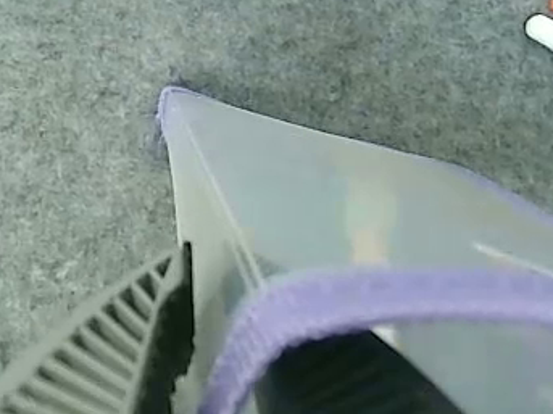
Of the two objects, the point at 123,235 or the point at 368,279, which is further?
the point at 123,235

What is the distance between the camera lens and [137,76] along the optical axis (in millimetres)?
290

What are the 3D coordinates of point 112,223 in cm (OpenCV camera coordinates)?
(-6.4, 0.6, 28.3)

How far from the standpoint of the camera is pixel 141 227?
0.934 ft

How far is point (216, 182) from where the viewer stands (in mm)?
268

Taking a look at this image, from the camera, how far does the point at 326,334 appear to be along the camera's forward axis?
0.108 m

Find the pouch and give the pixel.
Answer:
(416, 216)

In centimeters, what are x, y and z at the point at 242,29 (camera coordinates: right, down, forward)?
(-1.4, -7.5, 30.1)

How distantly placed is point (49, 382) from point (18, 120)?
202mm

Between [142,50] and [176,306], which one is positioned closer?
[176,306]

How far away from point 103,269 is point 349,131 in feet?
0.377

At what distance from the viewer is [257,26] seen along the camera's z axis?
0.303m

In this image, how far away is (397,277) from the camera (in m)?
0.113

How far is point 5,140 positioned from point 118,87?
1.89 inches

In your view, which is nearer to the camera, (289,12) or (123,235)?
(123,235)

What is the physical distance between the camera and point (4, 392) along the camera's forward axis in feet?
0.317

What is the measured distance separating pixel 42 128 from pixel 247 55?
88mm

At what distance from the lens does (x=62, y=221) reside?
0.279 meters
